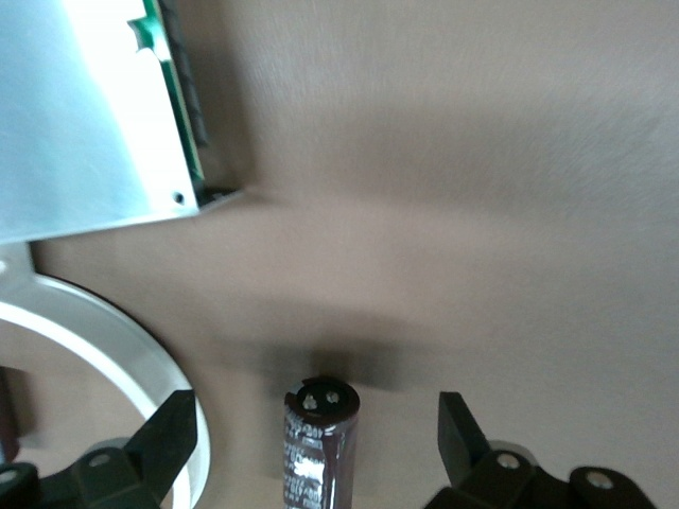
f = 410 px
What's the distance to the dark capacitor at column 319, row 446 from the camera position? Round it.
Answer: Somewhere near 15 cm.
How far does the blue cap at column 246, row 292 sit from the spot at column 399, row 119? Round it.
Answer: I can't answer that: there isn't a blue cap in the photo.
